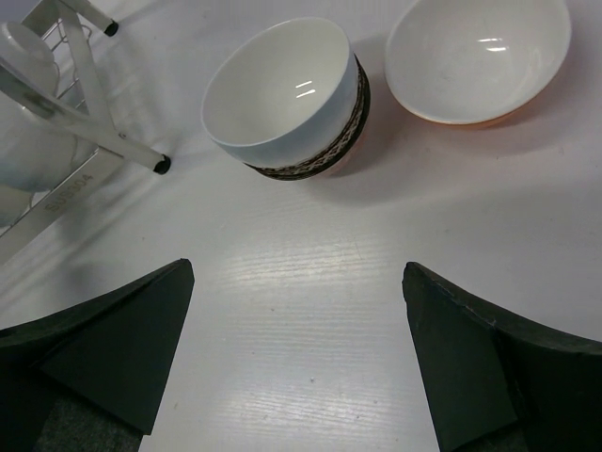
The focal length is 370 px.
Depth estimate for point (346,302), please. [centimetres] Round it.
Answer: Its depth is about 31 cm.
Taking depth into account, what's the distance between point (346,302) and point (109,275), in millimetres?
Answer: Around 288 mm.
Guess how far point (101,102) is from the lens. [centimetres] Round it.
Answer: Looks like 40 cm.
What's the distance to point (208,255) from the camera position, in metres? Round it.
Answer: 0.37 m.
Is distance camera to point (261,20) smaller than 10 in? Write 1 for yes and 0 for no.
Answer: 0
